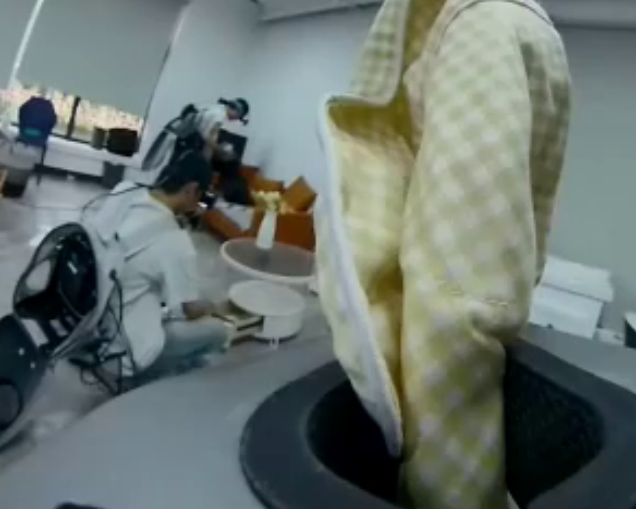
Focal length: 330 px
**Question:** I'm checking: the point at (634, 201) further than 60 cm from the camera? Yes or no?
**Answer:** Yes.

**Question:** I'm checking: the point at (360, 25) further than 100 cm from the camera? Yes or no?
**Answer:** Yes.

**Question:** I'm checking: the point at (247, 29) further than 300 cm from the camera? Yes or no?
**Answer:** Yes.

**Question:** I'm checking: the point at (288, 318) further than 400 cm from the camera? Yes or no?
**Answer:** No.

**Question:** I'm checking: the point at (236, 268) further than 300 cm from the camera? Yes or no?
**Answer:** No.

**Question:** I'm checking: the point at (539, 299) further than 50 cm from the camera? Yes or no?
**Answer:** Yes.

